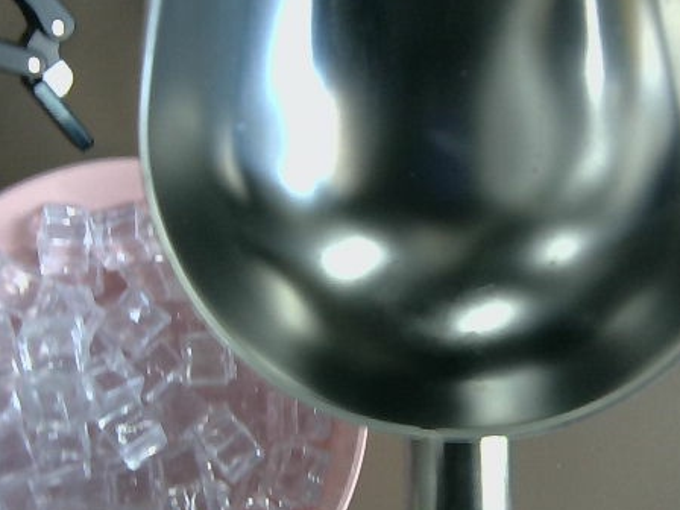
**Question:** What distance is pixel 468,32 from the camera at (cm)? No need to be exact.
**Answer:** Pixel 468,32 sits about 12 cm away.

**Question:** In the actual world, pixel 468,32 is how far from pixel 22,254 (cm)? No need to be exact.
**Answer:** Estimated: 25 cm.

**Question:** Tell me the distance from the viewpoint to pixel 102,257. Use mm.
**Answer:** That's 319 mm.

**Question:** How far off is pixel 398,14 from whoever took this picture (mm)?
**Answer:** Around 126 mm.

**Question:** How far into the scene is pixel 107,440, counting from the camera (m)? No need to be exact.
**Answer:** It's 0.30 m away.

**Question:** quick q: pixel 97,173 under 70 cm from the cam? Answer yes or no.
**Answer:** yes

